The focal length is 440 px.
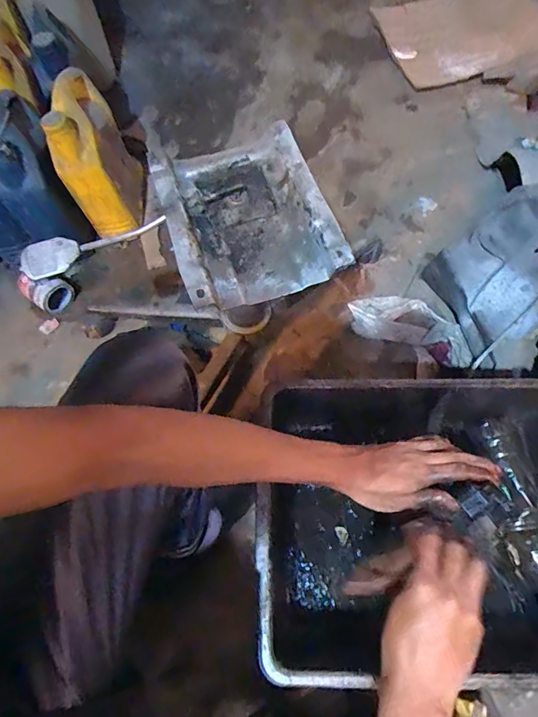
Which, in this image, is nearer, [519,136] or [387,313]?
[387,313]

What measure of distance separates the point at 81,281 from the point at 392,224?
682 mm

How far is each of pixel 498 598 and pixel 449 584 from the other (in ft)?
0.858

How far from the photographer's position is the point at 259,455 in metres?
0.376

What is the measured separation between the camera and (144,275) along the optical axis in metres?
0.946

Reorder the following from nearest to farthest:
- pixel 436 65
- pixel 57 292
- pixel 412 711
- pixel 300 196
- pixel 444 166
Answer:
pixel 412 711
pixel 300 196
pixel 57 292
pixel 444 166
pixel 436 65

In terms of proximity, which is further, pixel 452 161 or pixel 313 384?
pixel 452 161

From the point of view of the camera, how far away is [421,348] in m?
0.856

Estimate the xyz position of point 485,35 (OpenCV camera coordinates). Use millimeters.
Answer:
(565, -843, 1138)

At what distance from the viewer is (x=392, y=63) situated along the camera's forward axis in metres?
1.215

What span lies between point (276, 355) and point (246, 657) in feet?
1.678

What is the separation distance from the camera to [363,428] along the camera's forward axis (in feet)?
1.702

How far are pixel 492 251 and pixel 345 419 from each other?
0.470 meters

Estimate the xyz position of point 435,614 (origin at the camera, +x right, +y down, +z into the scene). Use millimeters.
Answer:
(127, 195, 333)

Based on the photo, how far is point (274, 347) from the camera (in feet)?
2.865

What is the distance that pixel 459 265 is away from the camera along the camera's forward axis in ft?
2.570

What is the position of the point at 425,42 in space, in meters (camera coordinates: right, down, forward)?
(0.437, -0.881, 1.216)

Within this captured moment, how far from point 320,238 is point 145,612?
2.048 feet

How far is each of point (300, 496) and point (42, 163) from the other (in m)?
0.712

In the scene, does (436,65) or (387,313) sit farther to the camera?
(436,65)

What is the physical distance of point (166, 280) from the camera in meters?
0.919

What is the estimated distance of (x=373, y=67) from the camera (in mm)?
1205

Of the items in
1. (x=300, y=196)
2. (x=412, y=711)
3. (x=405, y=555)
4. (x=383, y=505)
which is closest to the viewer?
(x=412, y=711)
